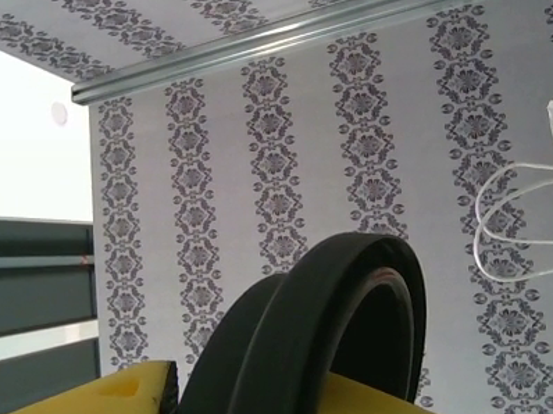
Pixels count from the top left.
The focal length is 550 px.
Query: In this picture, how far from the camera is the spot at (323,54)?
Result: roughly 78.6 cm
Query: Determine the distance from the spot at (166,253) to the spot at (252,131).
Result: roughly 23.5 cm
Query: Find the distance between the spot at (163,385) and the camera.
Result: roughly 8.0 cm
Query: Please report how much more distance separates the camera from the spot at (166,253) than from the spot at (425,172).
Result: roughly 12.8 cm
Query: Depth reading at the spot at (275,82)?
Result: roughly 80.9 cm
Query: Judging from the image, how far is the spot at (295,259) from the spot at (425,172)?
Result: roughly 21.1 cm
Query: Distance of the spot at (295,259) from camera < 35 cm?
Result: no
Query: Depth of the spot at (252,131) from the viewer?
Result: roughly 81.9 cm
